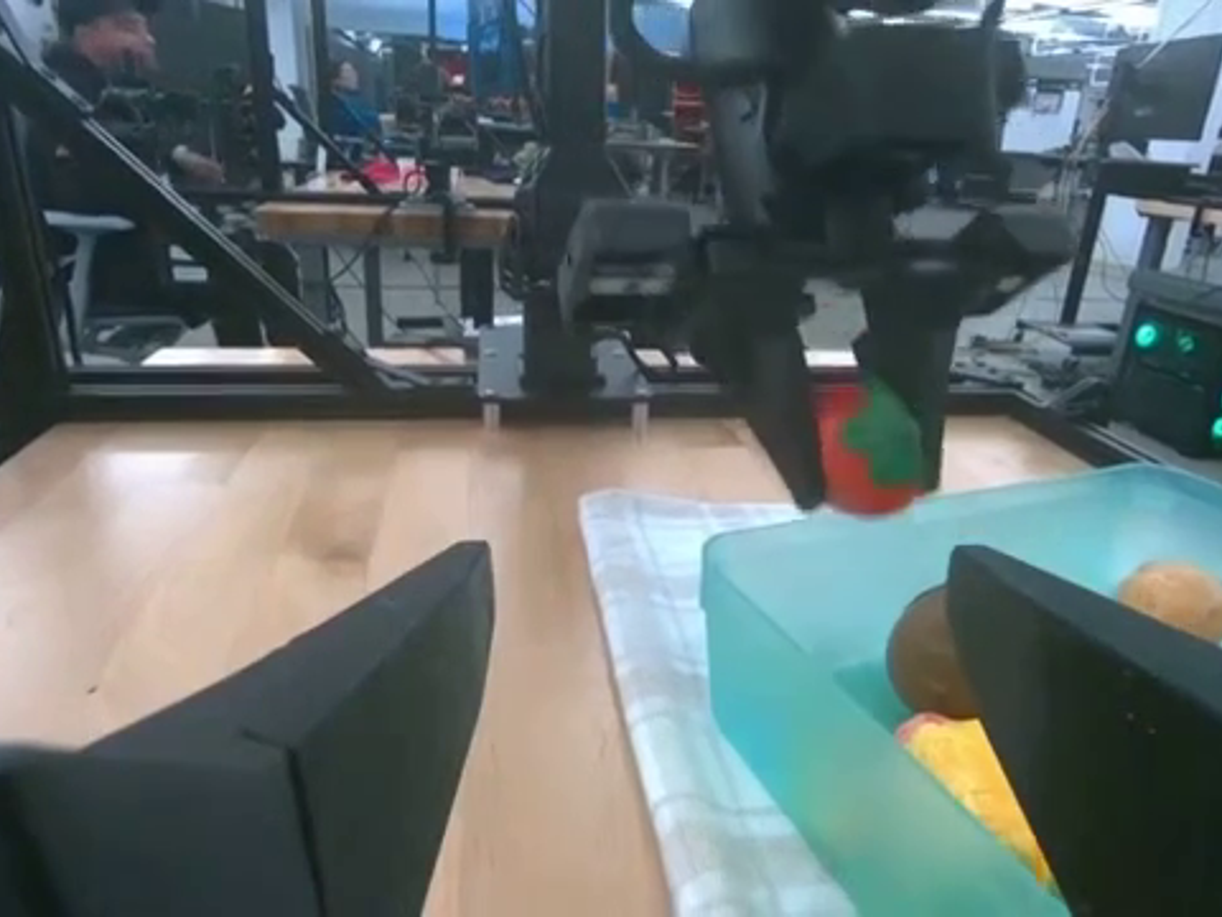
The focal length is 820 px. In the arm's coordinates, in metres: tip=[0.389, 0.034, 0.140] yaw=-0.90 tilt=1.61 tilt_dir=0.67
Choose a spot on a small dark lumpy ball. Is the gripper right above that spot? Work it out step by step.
Small dark lumpy ball: pixel (925, 671)
Spot straight below the gripper: below the image
Gap right in the image ≈ 0.097 m
Gap up in the image ≈ 0.144 m
Image right, in the arm's axes = (cos(yaw), sin(yaw)) = (cos(-0.90), sin(-0.90)) = (0.622, -0.783)
Image up, in the arm's axes = (-sin(yaw), cos(yaw)) = (0.783, 0.622)
Move = gap right × image right + gap up × image up = 0.097 × (0.622, -0.783) + 0.144 × (0.783, 0.622) = (0.173, 0.014) m
Goal = tip + move = (0.389, 0.034) + (0.173, 0.014) = (0.562, 0.048) m
Distance to move = √(0.173² + 0.014²) = 0.174 m
Lined up (within 0.02 m)? 0.174 ≥ 0.02, so no
